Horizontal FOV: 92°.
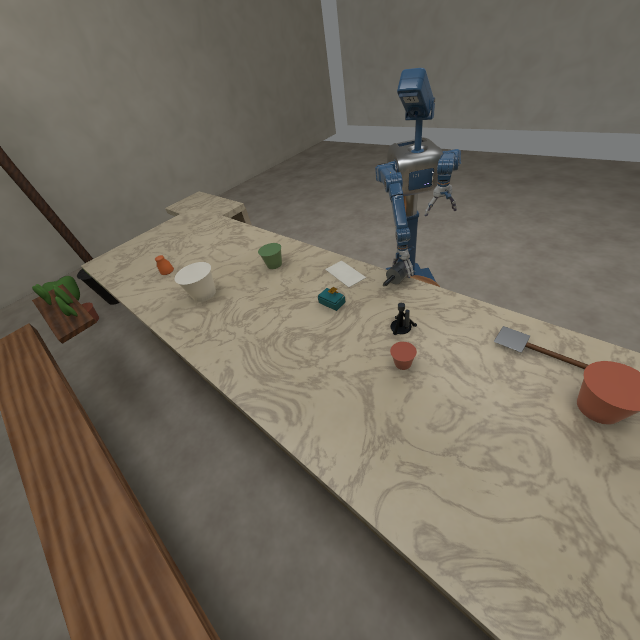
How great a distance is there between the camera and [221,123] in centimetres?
547.4

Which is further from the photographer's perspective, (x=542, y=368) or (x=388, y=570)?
(x=388, y=570)

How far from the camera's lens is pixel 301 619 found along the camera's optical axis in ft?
5.052

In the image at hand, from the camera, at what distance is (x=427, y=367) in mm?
1423

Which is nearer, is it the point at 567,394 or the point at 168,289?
the point at 567,394

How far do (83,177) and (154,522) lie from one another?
4662 mm

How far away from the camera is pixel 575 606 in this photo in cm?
82.4

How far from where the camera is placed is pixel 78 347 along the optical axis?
11.015ft

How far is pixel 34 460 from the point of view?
1.513 metres

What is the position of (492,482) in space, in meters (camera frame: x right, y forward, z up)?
(0.590, 1.057, -0.556)

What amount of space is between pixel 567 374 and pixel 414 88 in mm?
1542

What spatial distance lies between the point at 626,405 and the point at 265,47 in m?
7.162

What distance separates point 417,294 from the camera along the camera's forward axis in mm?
1779

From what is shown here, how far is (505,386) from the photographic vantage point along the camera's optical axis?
4.248 ft

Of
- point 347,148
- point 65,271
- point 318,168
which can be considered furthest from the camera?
point 347,148

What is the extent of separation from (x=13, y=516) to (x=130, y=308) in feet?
5.449

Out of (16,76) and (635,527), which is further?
(16,76)

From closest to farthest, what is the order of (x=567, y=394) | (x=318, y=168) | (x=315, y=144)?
(x=567, y=394)
(x=318, y=168)
(x=315, y=144)

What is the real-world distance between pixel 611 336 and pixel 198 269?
3.090m

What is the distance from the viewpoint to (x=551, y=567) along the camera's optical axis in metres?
0.885

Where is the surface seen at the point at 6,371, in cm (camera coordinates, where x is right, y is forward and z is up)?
(-205.6, 202.6, -33.8)

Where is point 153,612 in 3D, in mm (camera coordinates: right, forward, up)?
(-552, 1024, -970)

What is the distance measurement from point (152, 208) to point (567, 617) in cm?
614.8
